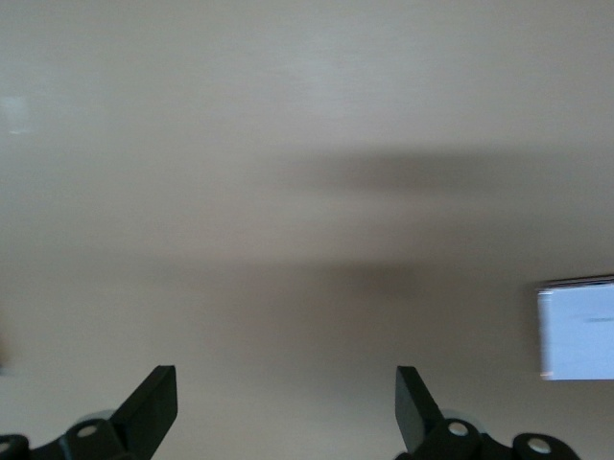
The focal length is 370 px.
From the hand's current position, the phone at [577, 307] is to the right.
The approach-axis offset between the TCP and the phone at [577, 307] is 11.8 centimetres.
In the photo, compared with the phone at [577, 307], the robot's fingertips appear lower.
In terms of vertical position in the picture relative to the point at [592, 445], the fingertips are further up.
